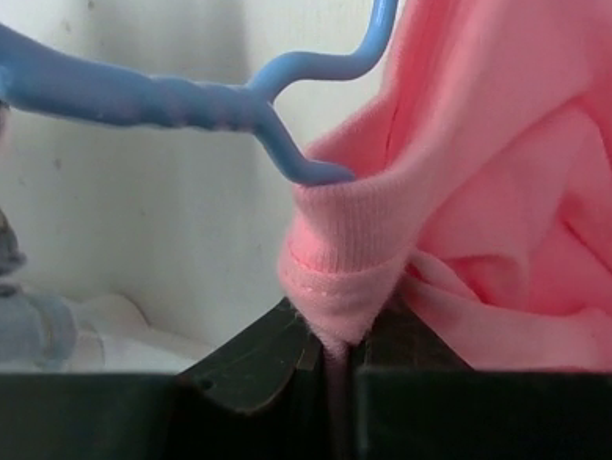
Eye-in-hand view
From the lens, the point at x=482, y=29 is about 0.158 m away.
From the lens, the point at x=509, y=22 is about 0.160 m away.
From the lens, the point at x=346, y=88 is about 0.284 m away.
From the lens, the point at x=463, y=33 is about 0.158 m away.
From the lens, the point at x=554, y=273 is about 0.189 m away.
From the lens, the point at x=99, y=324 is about 0.383 m away.
